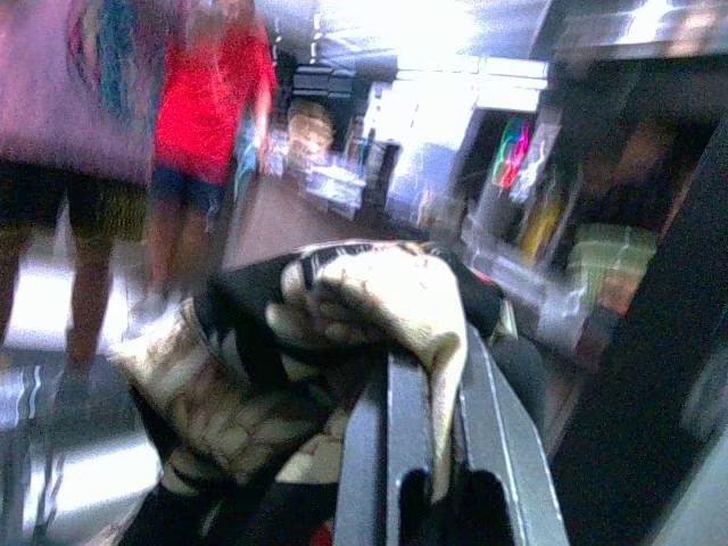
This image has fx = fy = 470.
The shirt seen at (340, 306) lies at roughly 10 centimetres from the camera.
In this image, the depth of pixel (48, 102) is roughly 93 centimetres.
Comparing pixel (479, 484) with pixel (296, 521), the nearer to the camera is pixel (479, 484).
